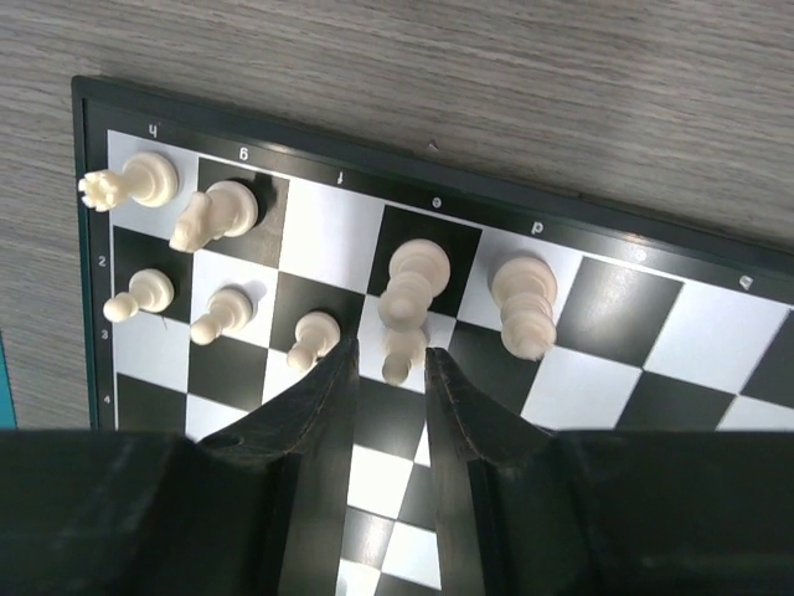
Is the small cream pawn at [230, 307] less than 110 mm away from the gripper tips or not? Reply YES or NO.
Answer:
YES
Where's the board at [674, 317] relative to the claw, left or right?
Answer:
right
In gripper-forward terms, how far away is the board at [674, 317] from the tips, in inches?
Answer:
Around 0.4 in to go.
